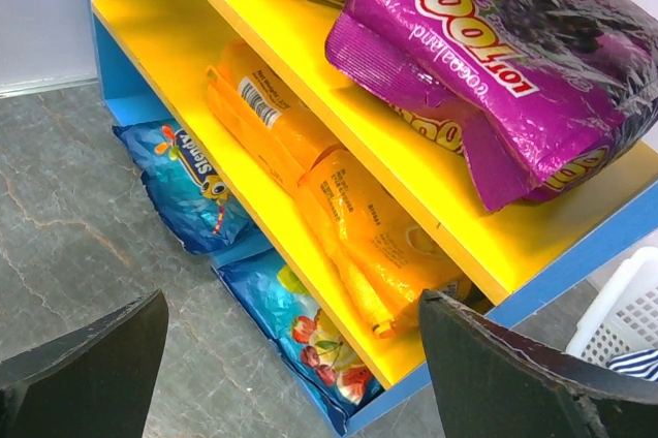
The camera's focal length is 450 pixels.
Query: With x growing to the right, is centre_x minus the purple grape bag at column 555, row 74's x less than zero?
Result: yes
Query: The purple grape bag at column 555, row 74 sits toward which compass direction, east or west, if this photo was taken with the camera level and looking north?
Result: east
